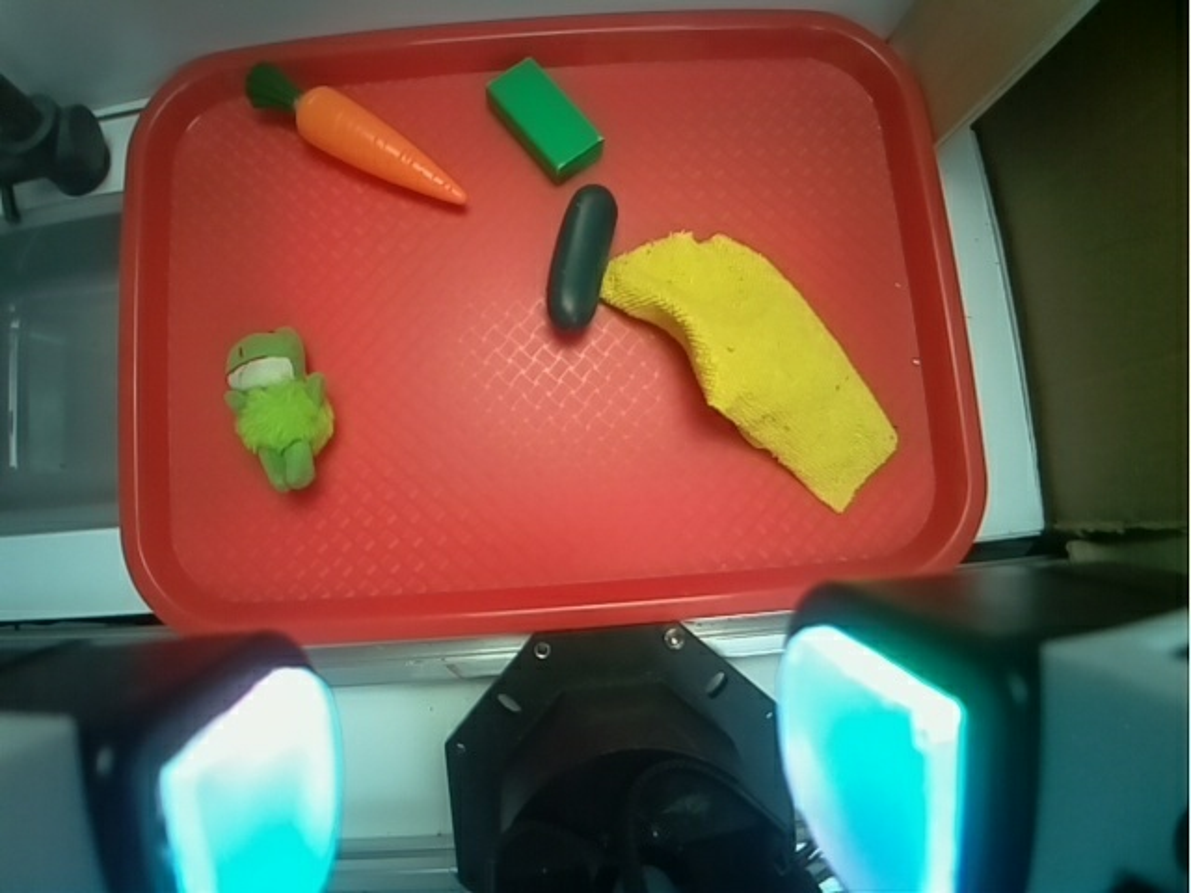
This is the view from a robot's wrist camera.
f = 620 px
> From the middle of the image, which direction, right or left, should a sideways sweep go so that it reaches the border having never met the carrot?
Right.
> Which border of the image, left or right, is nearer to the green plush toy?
Left.
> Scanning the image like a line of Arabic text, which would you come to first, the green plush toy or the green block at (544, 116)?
The green block.
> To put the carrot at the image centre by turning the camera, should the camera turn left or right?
Left.
